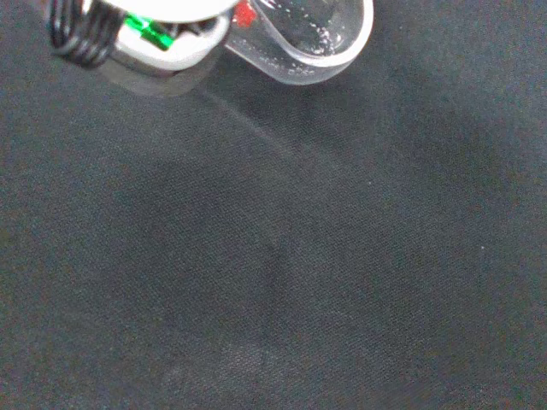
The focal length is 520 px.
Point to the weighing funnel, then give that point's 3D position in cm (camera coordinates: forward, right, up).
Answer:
(320, 38), at (17.2, 1.4, 5.5)

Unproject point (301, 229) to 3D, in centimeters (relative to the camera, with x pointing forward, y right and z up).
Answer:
(15.7, 0.8, -0.7)

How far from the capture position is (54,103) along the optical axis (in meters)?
0.15

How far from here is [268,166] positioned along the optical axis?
160mm

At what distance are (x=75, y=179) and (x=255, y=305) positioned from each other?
2.36 inches

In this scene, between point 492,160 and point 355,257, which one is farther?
point 492,160

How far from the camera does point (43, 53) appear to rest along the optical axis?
0.488ft

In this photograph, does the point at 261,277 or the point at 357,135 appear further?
the point at 357,135

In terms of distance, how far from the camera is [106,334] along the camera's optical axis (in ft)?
0.44

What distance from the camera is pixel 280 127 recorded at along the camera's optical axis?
6.48 inches

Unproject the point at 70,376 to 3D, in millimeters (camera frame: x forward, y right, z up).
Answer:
(128, -50, -42)

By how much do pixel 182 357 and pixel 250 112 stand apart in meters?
0.08

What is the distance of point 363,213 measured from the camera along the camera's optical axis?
165 mm

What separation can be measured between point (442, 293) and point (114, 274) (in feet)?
0.33

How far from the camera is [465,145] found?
7.27 inches

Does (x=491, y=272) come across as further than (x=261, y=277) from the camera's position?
Yes

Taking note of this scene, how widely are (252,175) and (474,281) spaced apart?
0.08m

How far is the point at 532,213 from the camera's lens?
18.6 cm
